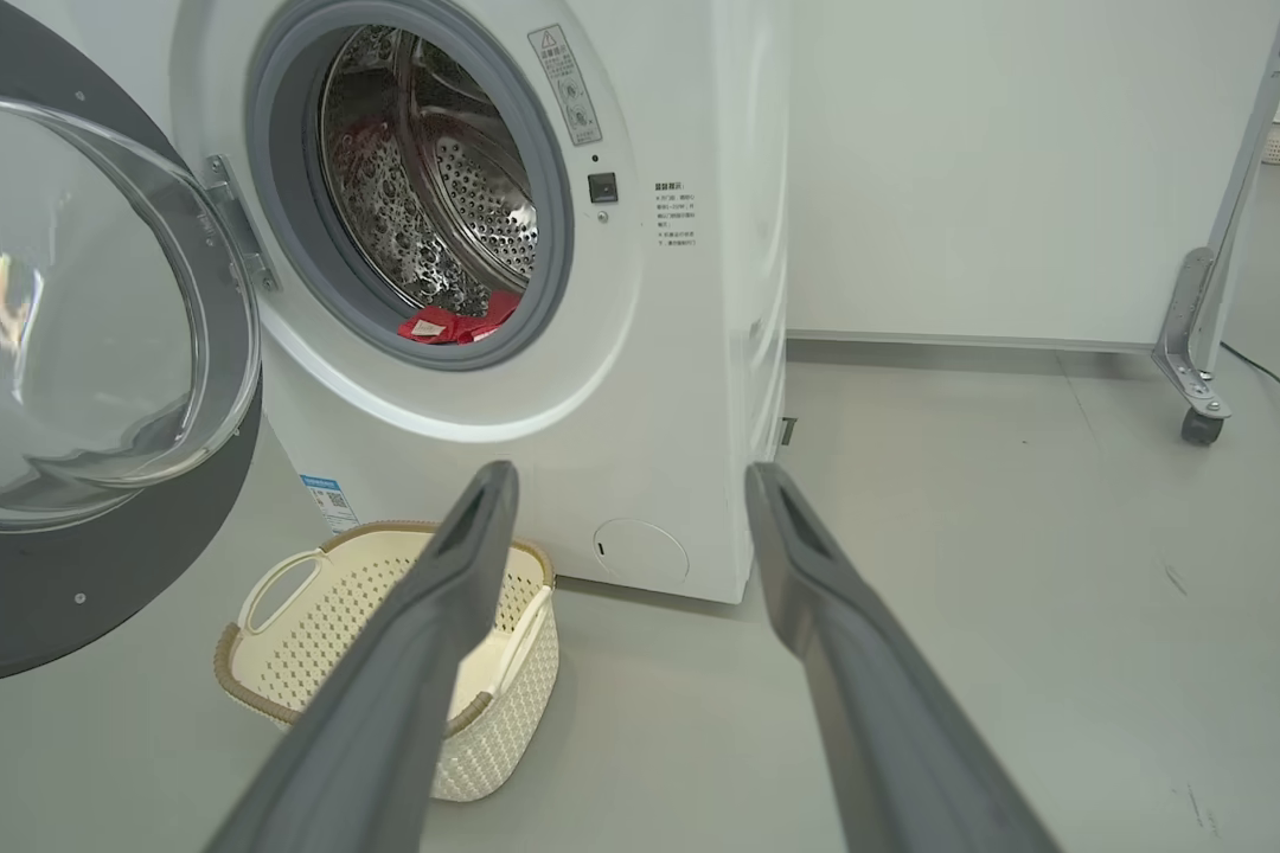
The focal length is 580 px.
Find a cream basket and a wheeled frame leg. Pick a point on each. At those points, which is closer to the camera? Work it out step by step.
Cream basket: at (274, 655), depth ≈ 54.9 cm
Wheeled frame leg: at (1207, 416), depth ≈ 71.7 cm
Comparison: 54.9 < 71.7
Closer to the camera: cream basket
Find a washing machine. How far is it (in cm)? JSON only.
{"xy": [390, 220], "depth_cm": 61.3}
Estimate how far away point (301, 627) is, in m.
0.585
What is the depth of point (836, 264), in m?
0.909
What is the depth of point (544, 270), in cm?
47.4
